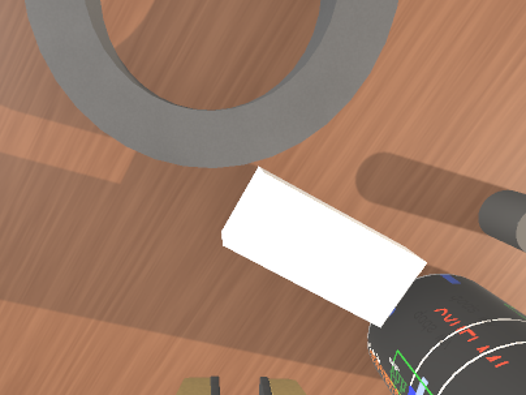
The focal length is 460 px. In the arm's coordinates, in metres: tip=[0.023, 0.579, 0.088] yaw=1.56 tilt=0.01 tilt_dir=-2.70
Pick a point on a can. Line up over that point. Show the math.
Can: at (494, 382)
Where the gripper would land: (225, 260)
Error right in the picture ≈ 0.067 m
Error up in the picture ≈ -0.008 m
Picture right, in the arm's axes = (cos(yaw), sin(yaw)) = (cos(1.56), sin(1.56)) = (0.011, 1.000)
Picture up, in the arm's axes = (-sin(yaw), cos(yaw)) = (-1.000, 0.011)
Move = error right * picture right + error up * picture up = 0.067 * (0.011, 1.000) + (-0.008) * (-1.000, 0.011) = (0.009, 0.067) m
New position = tip + move = (0.023, 0.579) + (0.009, 0.067) = (0.032, 0.646) m
Length of the move = sqrt(0.009^2 + 0.067^2) = 0.068 m
Lined up before moving (within 0.02 m)? 0.068 >= 0.02, so no
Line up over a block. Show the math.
Block: at (320, 248)
Where the gripper would land: (225, 260)
Error right in the picture ≈ 0.032 m
Error up in the picture ≈ 0.012 m
Picture right, in the arm's axes = (cos(yaw), sin(yaw)) = (cos(1.56), sin(1.56)) = (0.011, 1.000)
Picture up, in the arm's axes = (-sin(yaw), cos(yaw)) = (-1.000, 0.011)
Move = error right * picture right + error up * picture up = 0.032 * (0.011, 1.000) + 0.012 * (-1.000, 0.011) = (-0.012, 0.032) m
New position = tip + move = (0.023, 0.579) + (-0.012, 0.032) = (0.011, 0.611) m
Length of the move = sqrt((-0.012)^2 + 0.032^2) = 0.034 m
Lined up before moving (within 0.02 m)? 0.034 >= 0.02, so no
